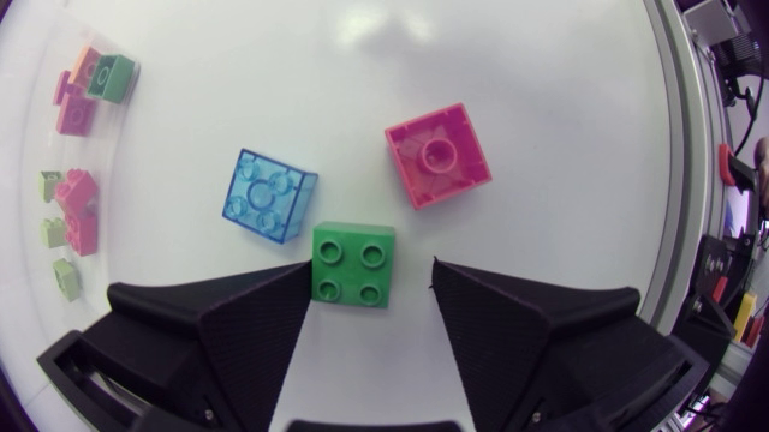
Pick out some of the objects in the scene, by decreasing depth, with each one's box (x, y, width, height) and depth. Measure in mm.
- translucent blue toy brick: [222, 149, 96, 95], 103 mm
- green toy brick: [311, 222, 84, 86], 102 mm
- pink toy brick: [386, 103, 105, 107], 100 mm

